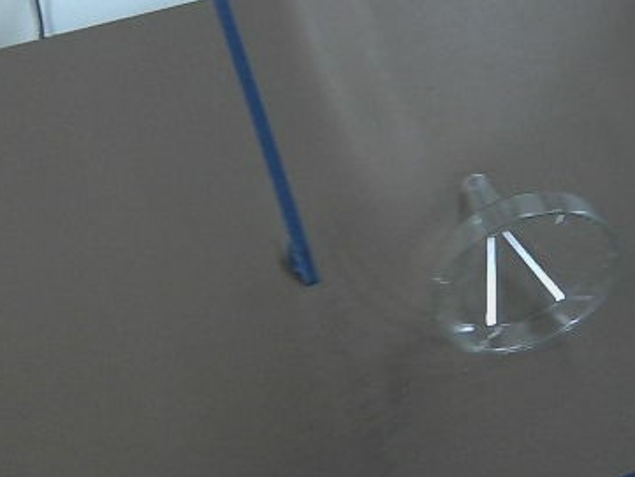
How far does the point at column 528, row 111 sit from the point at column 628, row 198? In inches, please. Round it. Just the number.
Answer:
4
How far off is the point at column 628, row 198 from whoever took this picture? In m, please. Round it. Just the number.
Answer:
0.55
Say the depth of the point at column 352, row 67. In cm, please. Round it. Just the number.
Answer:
56
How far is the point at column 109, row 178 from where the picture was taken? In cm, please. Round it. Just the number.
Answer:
53
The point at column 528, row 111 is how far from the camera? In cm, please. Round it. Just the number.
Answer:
57
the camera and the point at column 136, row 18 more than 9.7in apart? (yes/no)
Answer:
yes
